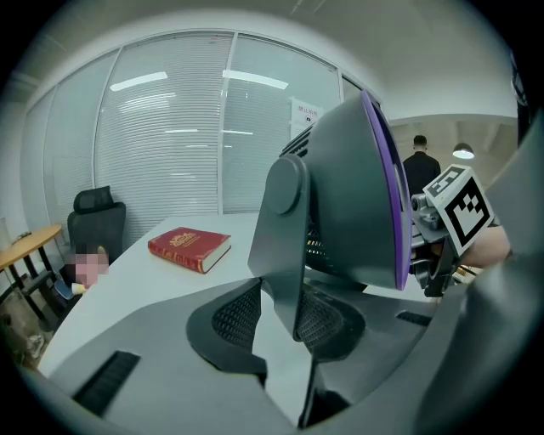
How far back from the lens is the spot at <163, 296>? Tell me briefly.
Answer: 8.8 in.
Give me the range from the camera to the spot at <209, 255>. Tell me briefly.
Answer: I'd say 13.7 in.
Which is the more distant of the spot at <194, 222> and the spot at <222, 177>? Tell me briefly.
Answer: The more distant is the spot at <222, 177>.
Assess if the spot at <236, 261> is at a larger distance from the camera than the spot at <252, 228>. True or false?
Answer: false
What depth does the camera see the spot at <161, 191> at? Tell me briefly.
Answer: I'd say 28.9 in.
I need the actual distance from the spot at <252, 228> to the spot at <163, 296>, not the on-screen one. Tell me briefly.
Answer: Roughly 19.4 in.
